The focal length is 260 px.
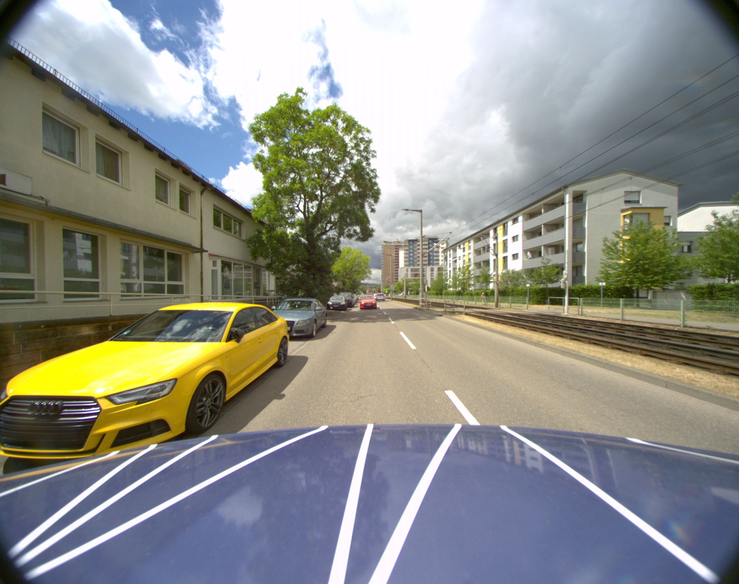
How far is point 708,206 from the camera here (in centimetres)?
3099

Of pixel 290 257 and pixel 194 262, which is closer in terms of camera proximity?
pixel 194 262

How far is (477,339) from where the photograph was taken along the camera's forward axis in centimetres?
875

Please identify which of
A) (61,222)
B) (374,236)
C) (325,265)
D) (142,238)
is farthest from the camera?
(374,236)

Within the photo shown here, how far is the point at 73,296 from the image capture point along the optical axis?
7.33 m

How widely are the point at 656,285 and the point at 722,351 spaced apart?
22260 mm

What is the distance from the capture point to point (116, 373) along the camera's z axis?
2.73m

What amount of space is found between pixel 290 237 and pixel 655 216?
124 feet

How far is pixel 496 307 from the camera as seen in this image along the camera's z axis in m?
25.7

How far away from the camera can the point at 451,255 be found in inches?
2715

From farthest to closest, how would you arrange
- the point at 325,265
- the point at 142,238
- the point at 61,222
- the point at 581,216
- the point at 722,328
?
the point at 581,216
the point at 325,265
the point at 722,328
the point at 142,238
the point at 61,222

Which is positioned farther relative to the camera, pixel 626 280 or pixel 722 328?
pixel 626 280

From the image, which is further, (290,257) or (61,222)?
(290,257)

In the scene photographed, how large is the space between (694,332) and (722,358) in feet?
19.4

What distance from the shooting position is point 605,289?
25.1 m

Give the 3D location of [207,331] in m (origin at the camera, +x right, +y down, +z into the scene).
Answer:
(-3.30, 0.74, 5.24)

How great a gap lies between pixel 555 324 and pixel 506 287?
22721mm

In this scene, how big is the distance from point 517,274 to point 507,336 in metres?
28.0

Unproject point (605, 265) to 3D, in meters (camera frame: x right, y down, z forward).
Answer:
(22.54, -2.86, 24.94)

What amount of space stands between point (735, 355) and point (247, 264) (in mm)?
20459

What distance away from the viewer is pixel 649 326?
11704mm

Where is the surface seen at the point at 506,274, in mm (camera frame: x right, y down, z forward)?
(18228, -2755, 34920)

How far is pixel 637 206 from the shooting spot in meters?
28.9
